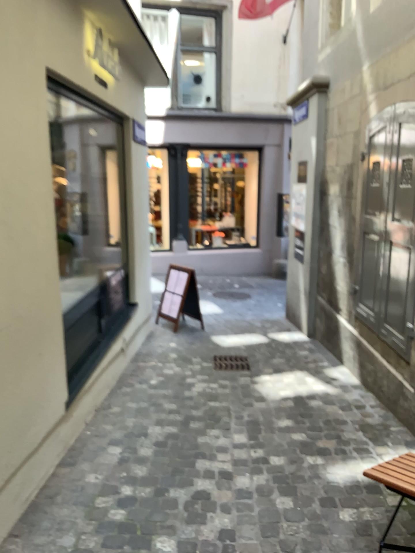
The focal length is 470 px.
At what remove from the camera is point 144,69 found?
454cm

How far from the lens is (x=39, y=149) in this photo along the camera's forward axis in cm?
234

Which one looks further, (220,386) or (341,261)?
(341,261)

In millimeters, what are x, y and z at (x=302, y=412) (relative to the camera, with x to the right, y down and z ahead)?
(696, 1018, 3441)

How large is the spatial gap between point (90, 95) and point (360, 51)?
2.34 meters

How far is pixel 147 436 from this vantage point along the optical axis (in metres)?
3.06

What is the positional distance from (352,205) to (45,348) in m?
2.91

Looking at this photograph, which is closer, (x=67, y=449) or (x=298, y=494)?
(x=298, y=494)

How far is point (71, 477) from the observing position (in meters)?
2.54

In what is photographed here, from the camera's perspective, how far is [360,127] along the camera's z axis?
395 cm

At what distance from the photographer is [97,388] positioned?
141 inches

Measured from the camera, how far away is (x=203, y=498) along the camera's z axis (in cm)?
240

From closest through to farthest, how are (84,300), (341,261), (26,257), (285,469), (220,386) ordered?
(26,257)
(285,469)
(84,300)
(220,386)
(341,261)

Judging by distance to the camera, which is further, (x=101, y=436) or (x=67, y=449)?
(x=101, y=436)

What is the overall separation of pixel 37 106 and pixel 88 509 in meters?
2.00

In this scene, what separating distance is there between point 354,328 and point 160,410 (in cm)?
182

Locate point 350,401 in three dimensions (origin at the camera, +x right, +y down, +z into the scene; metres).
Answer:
(1.09, 0.98, 3.59)

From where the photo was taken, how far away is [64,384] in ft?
9.06

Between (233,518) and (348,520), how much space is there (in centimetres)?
54

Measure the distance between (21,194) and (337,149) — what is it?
11.2 ft

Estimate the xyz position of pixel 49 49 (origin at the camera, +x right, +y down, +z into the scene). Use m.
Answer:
(-0.84, -1.19, 2.46)

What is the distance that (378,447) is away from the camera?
2.83 m

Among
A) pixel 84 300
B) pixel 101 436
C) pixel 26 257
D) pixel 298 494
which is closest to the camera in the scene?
pixel 26 257
